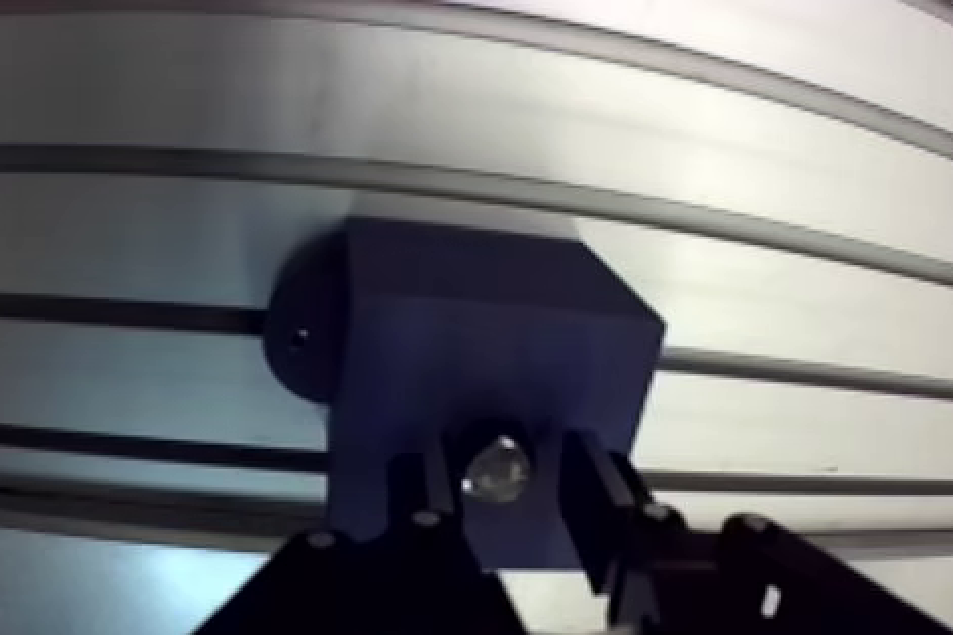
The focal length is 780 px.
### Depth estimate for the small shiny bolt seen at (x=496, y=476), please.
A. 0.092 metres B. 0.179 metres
B

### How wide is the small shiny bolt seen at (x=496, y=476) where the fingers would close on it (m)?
0.016 metres.

